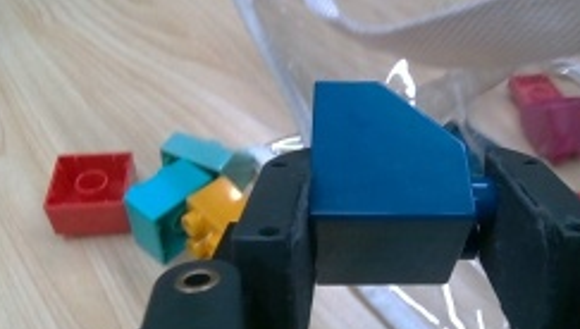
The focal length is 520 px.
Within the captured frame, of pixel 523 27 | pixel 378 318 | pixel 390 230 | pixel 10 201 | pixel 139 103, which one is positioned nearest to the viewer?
pixel 390 230

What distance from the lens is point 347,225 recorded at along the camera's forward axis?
0.089m

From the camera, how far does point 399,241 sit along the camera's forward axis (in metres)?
0.091

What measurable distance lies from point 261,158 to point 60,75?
0.143 m

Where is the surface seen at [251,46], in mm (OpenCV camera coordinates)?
(-25, -80, 357)

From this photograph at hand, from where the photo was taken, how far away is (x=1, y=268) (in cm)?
23.2

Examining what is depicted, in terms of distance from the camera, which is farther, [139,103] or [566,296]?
[139,103]

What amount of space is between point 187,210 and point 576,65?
29.4 cm

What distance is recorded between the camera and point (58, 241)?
0.793 ft

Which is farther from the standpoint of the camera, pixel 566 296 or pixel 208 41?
pixel 208 41

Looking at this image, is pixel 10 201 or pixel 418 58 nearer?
pixel 418 58

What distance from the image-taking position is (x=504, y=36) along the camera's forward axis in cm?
12.6

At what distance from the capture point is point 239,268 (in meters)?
0.072

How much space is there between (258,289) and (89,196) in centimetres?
18.2

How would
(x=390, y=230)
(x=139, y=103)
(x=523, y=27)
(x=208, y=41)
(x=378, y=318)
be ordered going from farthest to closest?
(x=208, y=41), (x=139, y=103), (x=378, y=318), (x=523, y=27), (x=390, y=230)

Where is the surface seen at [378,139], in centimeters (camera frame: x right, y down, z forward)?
(1.7, -0.5, 9.6)

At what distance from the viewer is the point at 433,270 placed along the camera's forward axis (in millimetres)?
96

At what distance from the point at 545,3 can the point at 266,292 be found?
0.094 metres

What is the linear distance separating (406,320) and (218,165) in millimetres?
105

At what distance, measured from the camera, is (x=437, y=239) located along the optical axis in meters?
0.090

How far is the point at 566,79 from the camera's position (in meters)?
0.342

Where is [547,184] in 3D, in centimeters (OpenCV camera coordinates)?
(4.2, 0.3, 8.0)

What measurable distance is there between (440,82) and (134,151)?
0.613 ft
